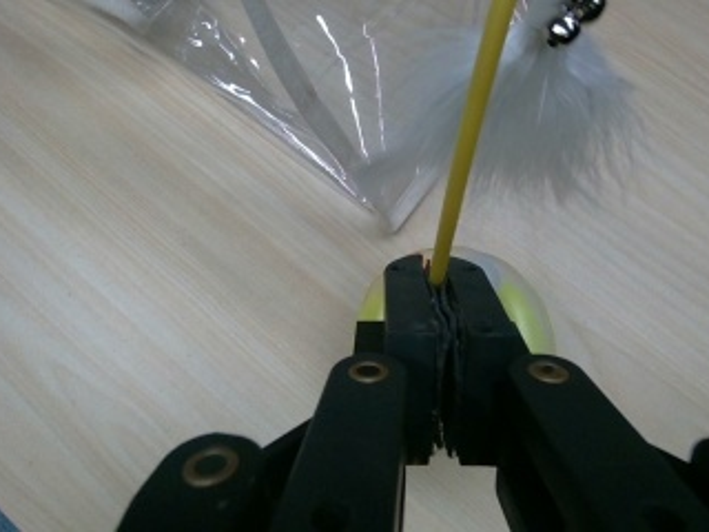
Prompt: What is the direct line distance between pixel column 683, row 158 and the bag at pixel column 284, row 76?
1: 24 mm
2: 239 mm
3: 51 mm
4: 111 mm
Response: 2: 239 mm

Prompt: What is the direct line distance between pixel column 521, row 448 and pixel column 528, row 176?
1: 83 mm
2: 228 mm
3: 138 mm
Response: 2: 228 mm

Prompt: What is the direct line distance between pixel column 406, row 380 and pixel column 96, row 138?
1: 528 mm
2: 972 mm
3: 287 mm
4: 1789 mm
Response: 3: 287 mm

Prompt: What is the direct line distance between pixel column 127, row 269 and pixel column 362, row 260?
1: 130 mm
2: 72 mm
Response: 1: 130 mm

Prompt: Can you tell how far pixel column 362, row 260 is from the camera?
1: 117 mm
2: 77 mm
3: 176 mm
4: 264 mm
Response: 4: 264 mm

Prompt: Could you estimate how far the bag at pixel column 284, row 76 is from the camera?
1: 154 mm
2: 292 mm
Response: 2: 292 mm

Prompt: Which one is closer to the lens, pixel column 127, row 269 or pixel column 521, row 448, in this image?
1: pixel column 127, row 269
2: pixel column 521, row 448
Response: 2: pixel column 521, row 448

